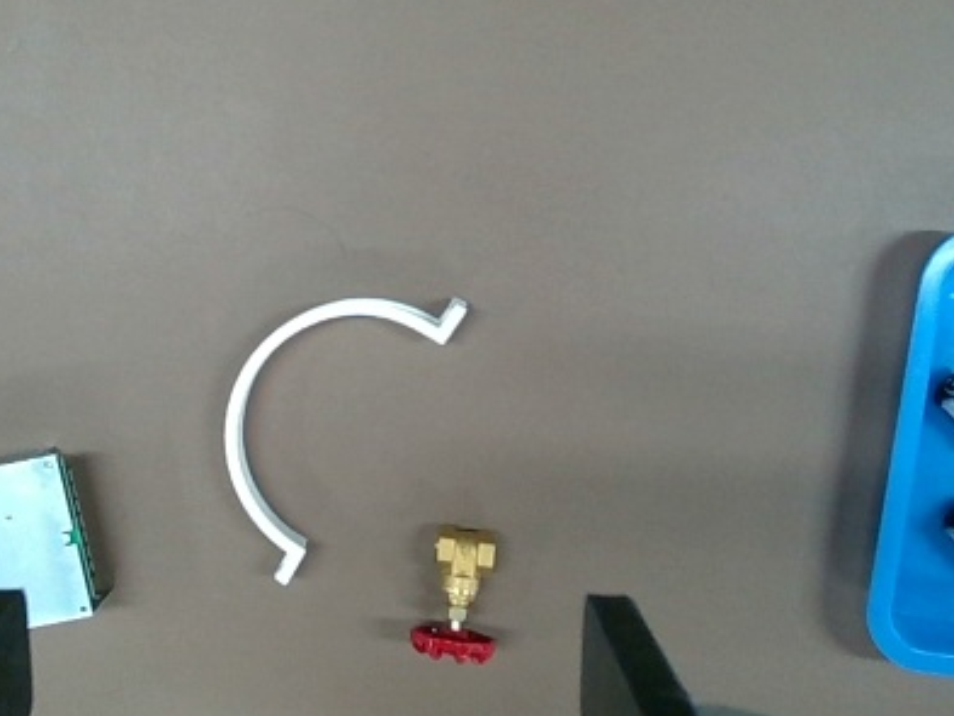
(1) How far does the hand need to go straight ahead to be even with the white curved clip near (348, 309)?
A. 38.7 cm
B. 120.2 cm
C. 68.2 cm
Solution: A
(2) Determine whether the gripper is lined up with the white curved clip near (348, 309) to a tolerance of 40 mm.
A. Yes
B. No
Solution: A
